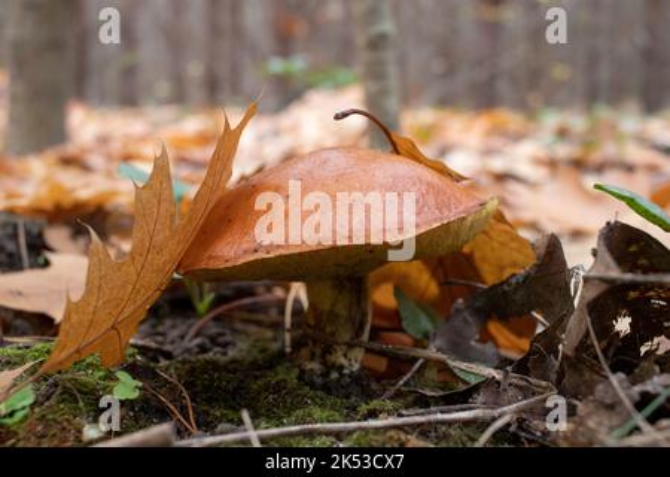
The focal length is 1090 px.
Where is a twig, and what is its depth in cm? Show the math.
Position in the image: (364, 424)
Edges: (176, 444), (548, 394)
Apparent span = √((548 - 176)² + (444 - 394)²) = 375 px
Physical span ≈ 10.3 cm
Depth = focal length × physical span / apparent span = 1090 × 10.3 / 375 = 29.9 cm
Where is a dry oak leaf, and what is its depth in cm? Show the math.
Position in the image: (142, 264)
Edges: (46, 371), (252, 103)
Apparent span = √((252 - 46)² + (371 - 103)²) = 338 px
Physical span ≈ 9.9 cm
Depth = focal length × physical span / apparent span = 1090 × 9.9 / 338 = 31.9 cm
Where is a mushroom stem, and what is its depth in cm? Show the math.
Position in the image: (338, 321)
Edges: (334, 367), (341, 279)
Apparent span = √((341 - 334)² + (367 - 279)²) = 88 px
Physical span ≈ 3.0 cm
Depth = focal length × physical span / apparent span = 1090 × 3.0 / 88 = 37.2 cm
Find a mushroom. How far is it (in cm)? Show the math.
Position in the image: (343, 252)
Edges: (179, 267), (495, 201)
Apparent span = √((495 - 179)² + (267 - 201)²) = 323 px
Physical span ≈ 10.0 cm
Depth = focal length × physical span / apparent span = 1090 × 10.0 / 323 = 33.7 cm
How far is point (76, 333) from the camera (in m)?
0.31
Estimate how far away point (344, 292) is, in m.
0.37
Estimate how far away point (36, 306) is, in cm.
39.3
